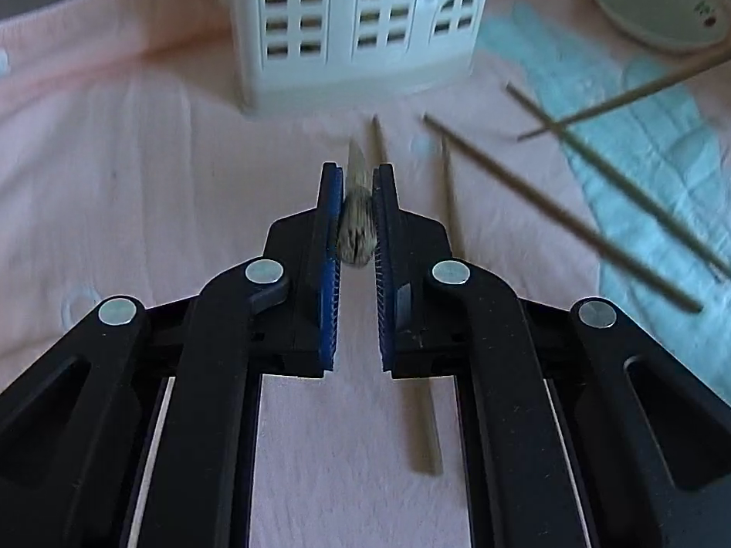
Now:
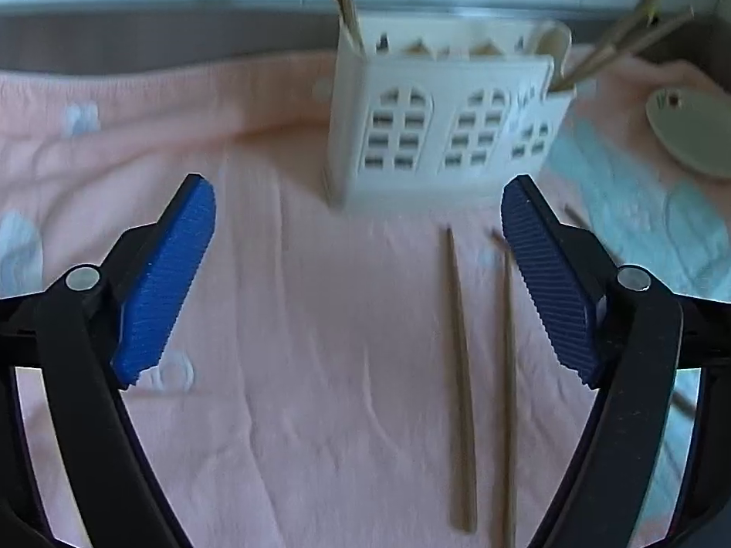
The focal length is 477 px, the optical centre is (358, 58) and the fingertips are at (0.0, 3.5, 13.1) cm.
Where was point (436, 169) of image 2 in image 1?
[349, 52]
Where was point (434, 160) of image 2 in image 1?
[344, 41]
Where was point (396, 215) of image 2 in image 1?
[315, 111]
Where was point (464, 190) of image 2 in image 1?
[388, 75]
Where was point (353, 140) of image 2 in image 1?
[249, 28]
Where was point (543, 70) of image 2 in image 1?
out of view
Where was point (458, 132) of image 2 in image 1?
[366, 6]
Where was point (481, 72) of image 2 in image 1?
out of view
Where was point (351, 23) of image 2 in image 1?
out of view
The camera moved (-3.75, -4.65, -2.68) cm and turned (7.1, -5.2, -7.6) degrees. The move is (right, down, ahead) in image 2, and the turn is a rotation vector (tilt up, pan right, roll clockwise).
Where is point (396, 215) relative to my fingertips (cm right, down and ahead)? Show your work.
Match in image 1: (315, 111)
Lens distortion: small
Corrected for the turn = (315, 111) rotated by (-7.1, 5.2, 7.6) degrees = (347, 168)
Disparity in x = 347 − 396 = -49 px
Pixels from centre = 347 − 358 = -11 px
Depth = (focal length × move right − pixels from centre × move ahead) ÷ disparity = (477 × (-3.75) − (-11) × (-2.68)) ÷ (-49) = (-1788.75 − 29.48) ÷ (-49) = -1818.23 ÷ (-49) = 37.1 cm
Right of the camera ≈ 3.1 cm
Down from the camera ≈ 12.8 cm
From the fingertips = (right, down, depth) − fingertips = (3.1, 12.8, 37.1) − (0.0, 3.5, 13.1) = (3.1, 9.3, 24.0) cm
Between the fingers? no
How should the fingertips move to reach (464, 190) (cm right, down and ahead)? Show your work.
Match in image 1: (388, 75)
Lens distortion: too large to triangulate
Depth ≈ 36.8 cm
Right of the camera ≈ 8.5 cm
Down from the camera ≈ 10.6 cm
From the fingertips = (right, down, depth) − fingertips = (8.5, 10.6, 36.8) − (0.0, 3.5, 13.1) = (8.5, 7.1, 23.7) cm
Between the fingers? no
